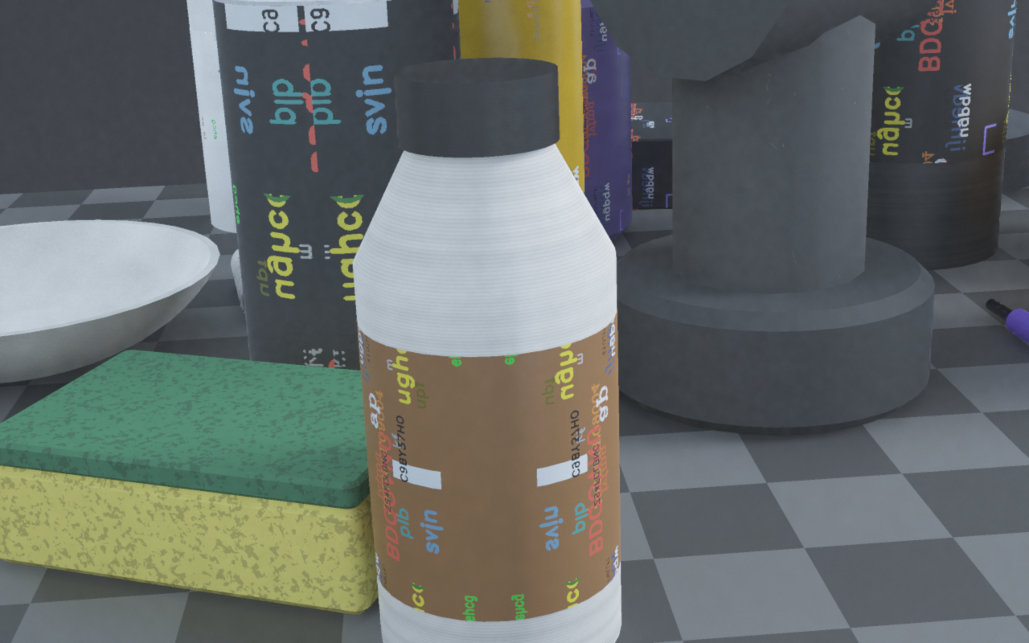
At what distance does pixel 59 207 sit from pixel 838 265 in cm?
40.8

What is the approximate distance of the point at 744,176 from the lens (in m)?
0.373

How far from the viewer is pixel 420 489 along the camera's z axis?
259 mm

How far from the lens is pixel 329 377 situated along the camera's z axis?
344 mm

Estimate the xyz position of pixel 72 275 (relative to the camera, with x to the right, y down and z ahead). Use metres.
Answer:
(-0.161, -0.017, 0.511)

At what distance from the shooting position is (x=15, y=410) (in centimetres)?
41.6

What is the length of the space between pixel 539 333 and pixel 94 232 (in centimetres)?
31.5

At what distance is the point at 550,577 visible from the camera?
0.264m

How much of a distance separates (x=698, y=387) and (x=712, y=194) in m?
0.053

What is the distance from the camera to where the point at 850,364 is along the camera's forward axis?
37.0cm

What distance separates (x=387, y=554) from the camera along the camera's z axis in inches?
10.72

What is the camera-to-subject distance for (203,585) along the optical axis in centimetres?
30.6

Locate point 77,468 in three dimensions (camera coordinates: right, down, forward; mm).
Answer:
(-96, 32, 307)

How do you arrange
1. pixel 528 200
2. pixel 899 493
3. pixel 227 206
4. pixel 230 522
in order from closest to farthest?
pixel 528 200, pixel 230 522, pixel 899 493, pixel 227 206

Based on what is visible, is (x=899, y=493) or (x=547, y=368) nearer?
(x=547, y=368)

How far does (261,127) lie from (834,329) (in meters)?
0.158

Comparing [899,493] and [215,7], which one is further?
[215,7]
